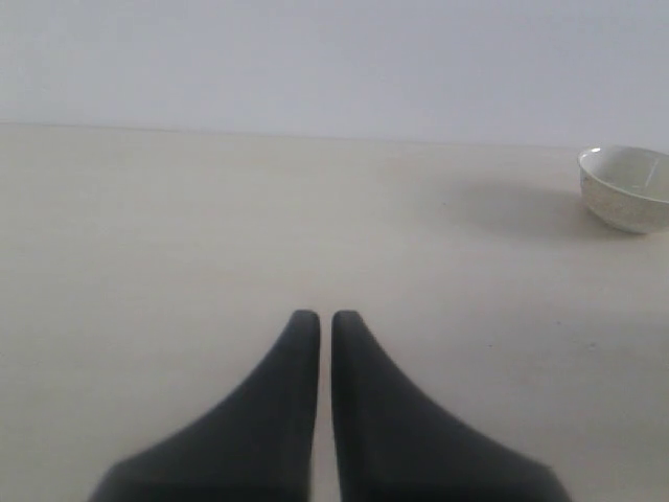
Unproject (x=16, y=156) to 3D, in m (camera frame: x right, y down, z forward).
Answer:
(-0.367, -0.083, 0.603)

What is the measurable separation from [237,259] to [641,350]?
31.4cm

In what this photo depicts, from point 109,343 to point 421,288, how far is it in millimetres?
236

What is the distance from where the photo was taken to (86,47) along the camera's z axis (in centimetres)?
63.1

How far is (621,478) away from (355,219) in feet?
0.98

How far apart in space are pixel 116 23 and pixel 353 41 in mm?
280

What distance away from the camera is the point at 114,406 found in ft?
1.05

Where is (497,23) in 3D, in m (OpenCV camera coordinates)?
(0.189, -0.235, 0.596)

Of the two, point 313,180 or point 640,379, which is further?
point 313,180

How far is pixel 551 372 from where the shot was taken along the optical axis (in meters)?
0.35

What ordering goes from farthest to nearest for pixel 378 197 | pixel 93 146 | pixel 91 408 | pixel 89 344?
1. pixel 93 146
2. pixel 378 197
3. pixel 89 344
4. pixel 91 408

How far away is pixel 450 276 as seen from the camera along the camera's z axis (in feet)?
1.41

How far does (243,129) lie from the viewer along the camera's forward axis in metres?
0.69

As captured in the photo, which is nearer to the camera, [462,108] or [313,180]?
[313,180]

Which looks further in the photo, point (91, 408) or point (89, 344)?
point (89, 344)

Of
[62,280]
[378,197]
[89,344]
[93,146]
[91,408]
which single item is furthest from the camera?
[93,146]

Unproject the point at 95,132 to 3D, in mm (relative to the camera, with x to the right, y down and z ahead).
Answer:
(-310, -125, 678)

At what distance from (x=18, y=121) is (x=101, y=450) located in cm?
55.8

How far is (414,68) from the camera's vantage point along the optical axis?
2.084ft

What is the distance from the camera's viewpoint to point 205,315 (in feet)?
1.26

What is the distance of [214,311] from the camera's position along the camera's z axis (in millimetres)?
389

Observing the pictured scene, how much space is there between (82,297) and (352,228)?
0.24m

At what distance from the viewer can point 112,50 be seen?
632 mm
